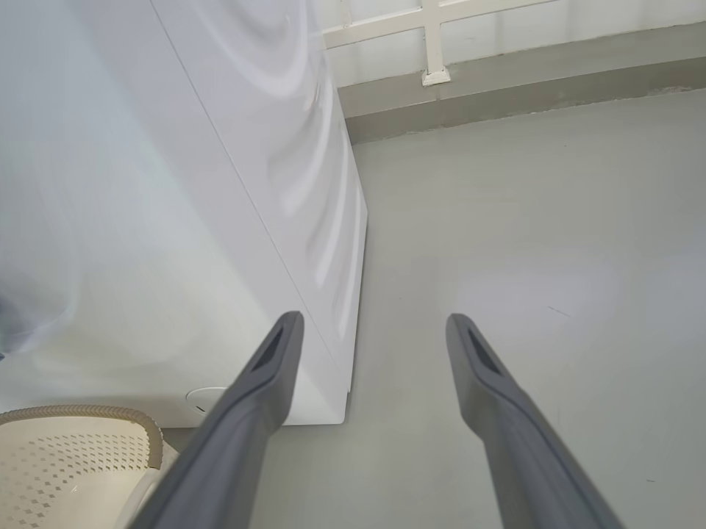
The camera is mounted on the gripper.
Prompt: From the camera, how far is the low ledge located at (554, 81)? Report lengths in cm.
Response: 61.1 centimeters

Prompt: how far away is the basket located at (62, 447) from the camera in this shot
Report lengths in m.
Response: 0.348 meters

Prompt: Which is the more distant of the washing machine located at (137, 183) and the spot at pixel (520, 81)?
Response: The spot at pixel (520, 81)

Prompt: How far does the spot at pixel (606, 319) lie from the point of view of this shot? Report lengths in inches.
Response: 14.5 inches

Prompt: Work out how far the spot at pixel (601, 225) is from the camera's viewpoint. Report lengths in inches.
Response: 17.6 inches

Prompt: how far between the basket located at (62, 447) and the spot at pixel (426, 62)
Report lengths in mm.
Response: 804 millimeters

